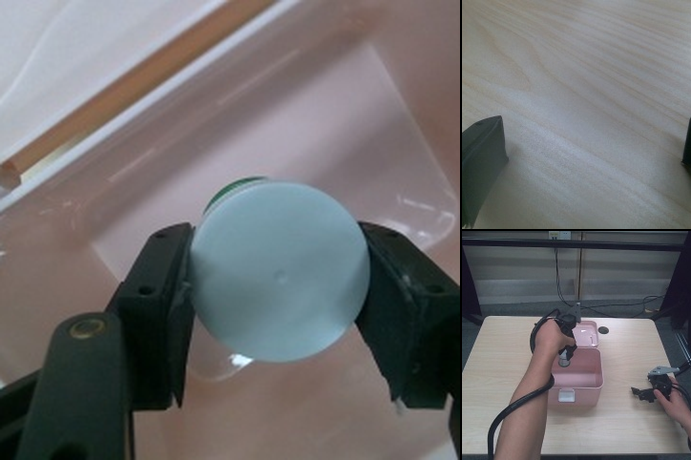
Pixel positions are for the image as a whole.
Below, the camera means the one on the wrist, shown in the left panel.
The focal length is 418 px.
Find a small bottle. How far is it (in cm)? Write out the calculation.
Location: (282, 269)
Edges: (279, 181), (279, 361)
Size in pixels = 361 − 181 = 180 px
Actual size ≈ 3.7 cm
Depth = focal length × actual size ÷ size in pixels = 418 × 3.7 ÷ 180 = 8.6 cm
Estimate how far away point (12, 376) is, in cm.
13.9
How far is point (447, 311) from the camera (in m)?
0.069
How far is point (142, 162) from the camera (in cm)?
24.5
